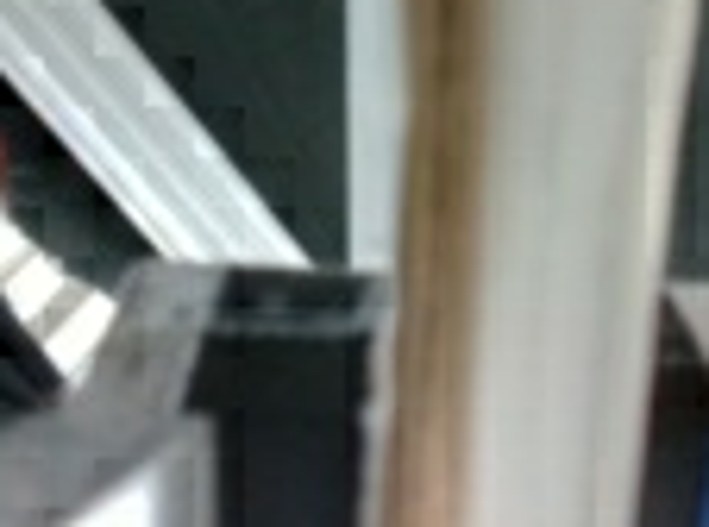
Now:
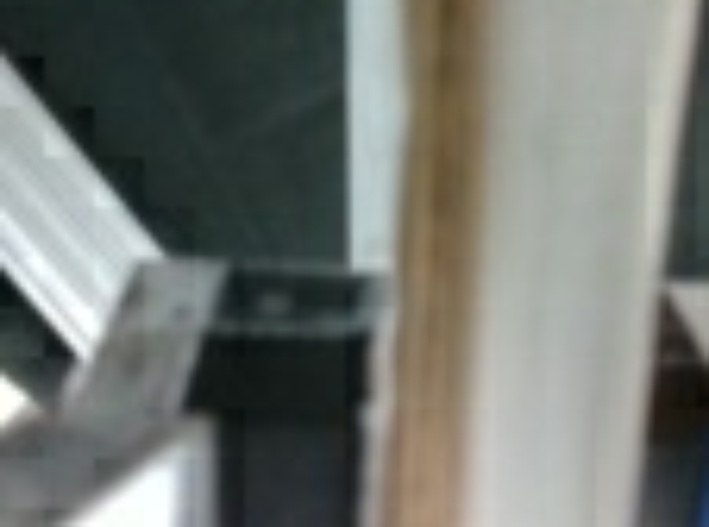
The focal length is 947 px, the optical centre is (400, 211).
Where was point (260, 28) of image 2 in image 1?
out of view
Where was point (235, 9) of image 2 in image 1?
out of view
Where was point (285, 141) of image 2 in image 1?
[289, 9]
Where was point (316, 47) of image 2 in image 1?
out of view
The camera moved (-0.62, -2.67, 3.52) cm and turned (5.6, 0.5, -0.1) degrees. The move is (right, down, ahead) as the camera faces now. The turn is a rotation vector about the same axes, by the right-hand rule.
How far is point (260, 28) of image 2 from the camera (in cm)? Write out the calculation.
Match in image 1: out of view, so can't triangulate
Depth by eye ≈ 55.9 cm
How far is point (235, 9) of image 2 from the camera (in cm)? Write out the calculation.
Match in image 1: out of view, so can't triangulate
Depth by eye ≈ 56.1 cm
